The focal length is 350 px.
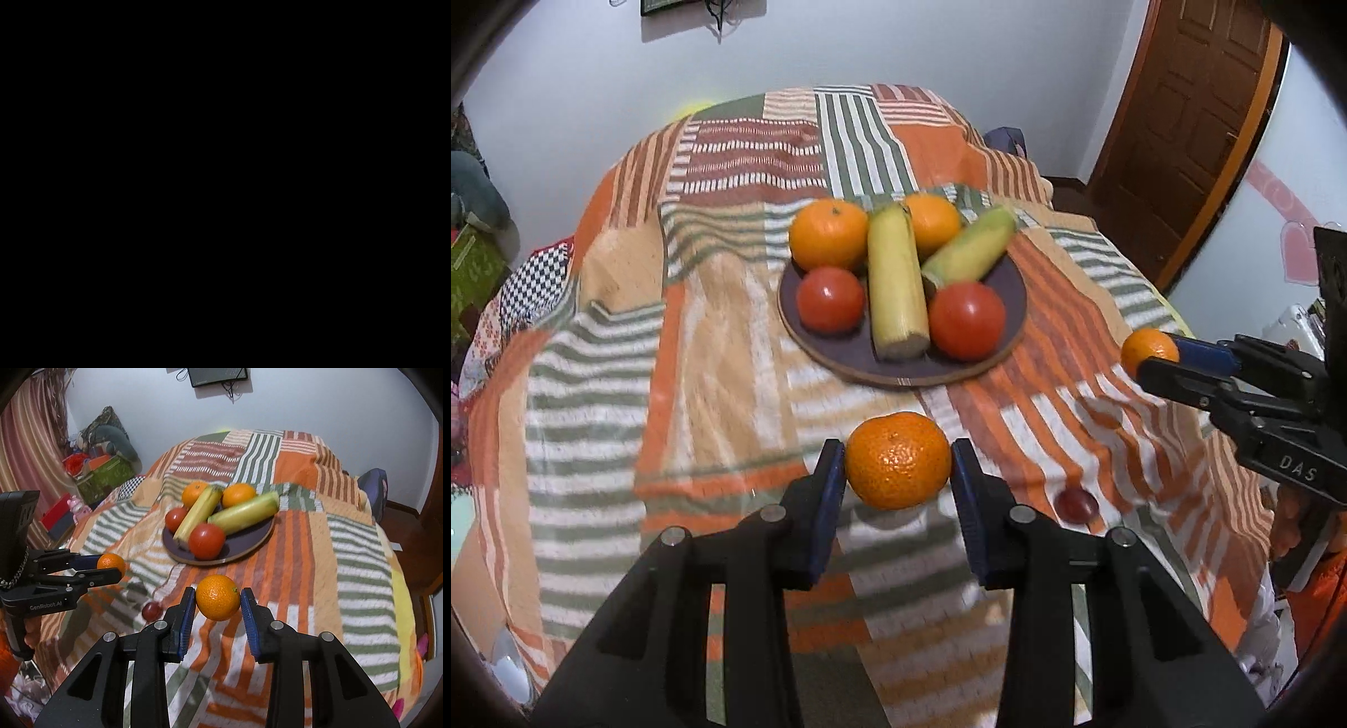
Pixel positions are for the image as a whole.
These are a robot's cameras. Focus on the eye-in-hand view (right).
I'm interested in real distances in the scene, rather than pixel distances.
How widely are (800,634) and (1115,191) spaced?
7.505ft

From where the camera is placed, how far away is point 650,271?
266 mm

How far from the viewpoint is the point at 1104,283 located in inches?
11.88

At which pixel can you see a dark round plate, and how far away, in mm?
(1011, 292), 256 mm

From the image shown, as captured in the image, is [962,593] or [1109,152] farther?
[1109,152]

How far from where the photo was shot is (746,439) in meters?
0.175

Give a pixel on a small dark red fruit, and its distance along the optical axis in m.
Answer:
(1079, 503), 0.159 m

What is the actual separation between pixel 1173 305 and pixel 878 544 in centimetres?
141.1

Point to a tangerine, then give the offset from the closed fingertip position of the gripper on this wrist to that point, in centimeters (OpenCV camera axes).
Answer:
[897,461], offset (0.0, -0.4, -2.8)

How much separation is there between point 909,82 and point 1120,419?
4.558ft

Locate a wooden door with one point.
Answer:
[1197, 113]

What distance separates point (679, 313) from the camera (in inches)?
9.64

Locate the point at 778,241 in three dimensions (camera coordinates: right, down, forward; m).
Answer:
(-0.116, -0.114, 0.299)

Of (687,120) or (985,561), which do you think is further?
(687,120)

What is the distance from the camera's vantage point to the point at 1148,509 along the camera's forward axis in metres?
0.159

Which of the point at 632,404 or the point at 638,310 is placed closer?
the point at 632,404

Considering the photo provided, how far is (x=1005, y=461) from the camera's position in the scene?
0.587ft

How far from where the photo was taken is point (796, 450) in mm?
172

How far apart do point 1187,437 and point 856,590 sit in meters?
0.266

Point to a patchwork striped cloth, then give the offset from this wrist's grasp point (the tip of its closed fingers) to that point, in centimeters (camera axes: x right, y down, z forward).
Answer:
(721,336), offset (-13.1, -5.3, 9.7)

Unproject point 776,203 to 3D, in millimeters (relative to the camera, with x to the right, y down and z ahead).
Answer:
(-133, -170, 326)

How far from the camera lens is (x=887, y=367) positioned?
0.693ft
